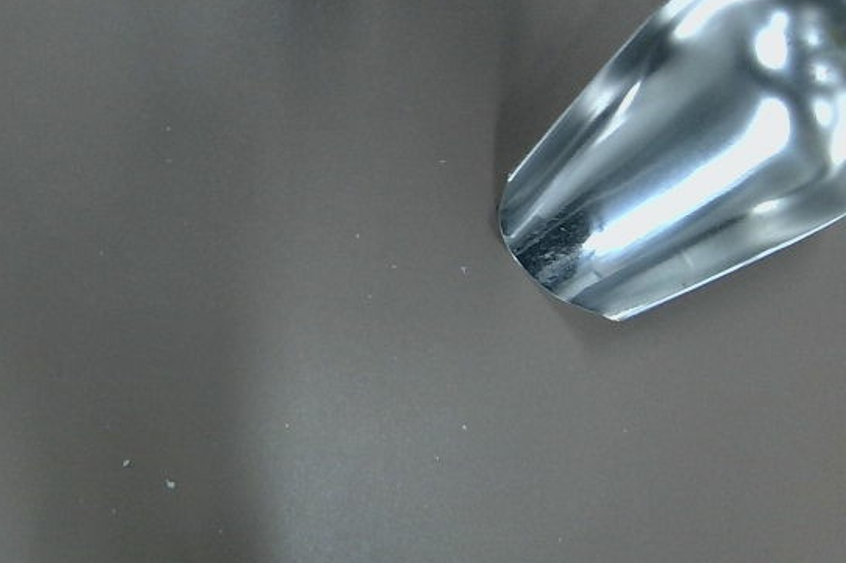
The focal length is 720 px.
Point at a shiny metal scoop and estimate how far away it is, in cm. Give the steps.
Pixel: (695, 159)
Edge pixels: (640, 29), (756, 259)
Apparent span = √((756 − 640)² + (259 − 29)²) = 258 px
Physical span ≈ 9.4 cm
Distance from the camera = focal length × physical span ÷ apparent span = 720 × 9.4 ÷ 258 = 26.2 cm
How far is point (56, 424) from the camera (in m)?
0.281
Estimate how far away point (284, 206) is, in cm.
27.5
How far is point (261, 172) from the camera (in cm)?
27.4
